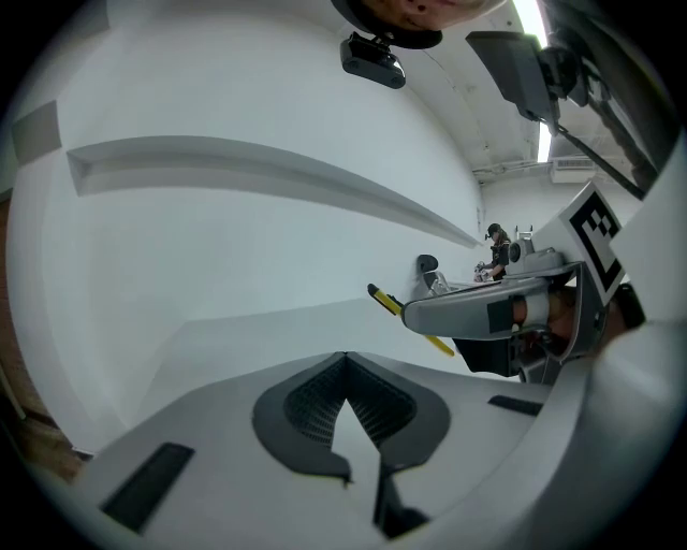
Operator: As seen in the photo, which lies farther from the camera: the spot at [371, 246] or the spot at [317, 298]? Reply in plain English.
Robot: Of the pair the spot at [371, 246] and the spot at [317, 298], the one farther out is the spot at [371, 246].
Operator: As seen in the photo, which lies farther from the camera: the spot at [213, 242] or the spot at [442, 264]? Reply in plain English.
Robot: Of the pair the spot at [213, 242] and the spot at [442, 264], the one farther out is the spot at [442, 264].
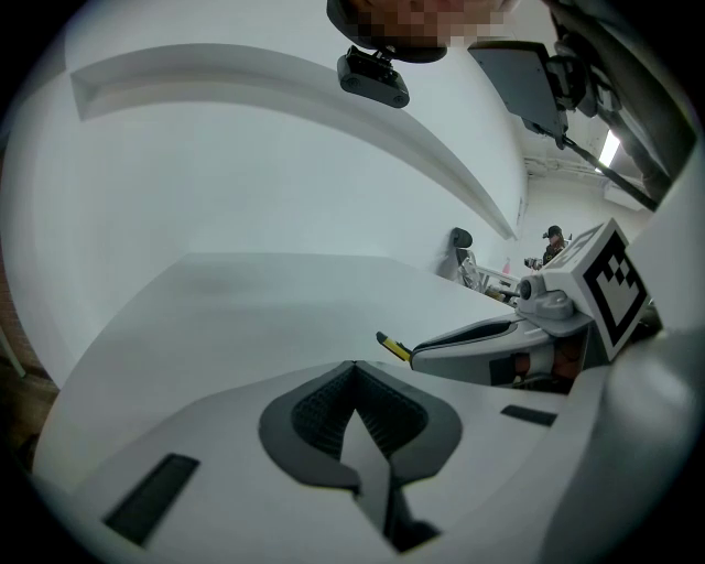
Operator: As seen in the photo, which lies farther from the camera: the spot at [486, 364] or the knife near [393, 347]? Reply in plain English.
Robot: Of the pair the spot at [486, 364] and the knife near [393, 347], the one farther out is the knife near [393, 347].
Operator: As seen in the photo, which lies farther from the camera: the spot at [331, 155] or the spot at [488, 161]? Reply in plain English.
Robot: Of the pair the spot at [331, 155] and the spot at [488, 161], the one farther out is the spot at [488, 161].
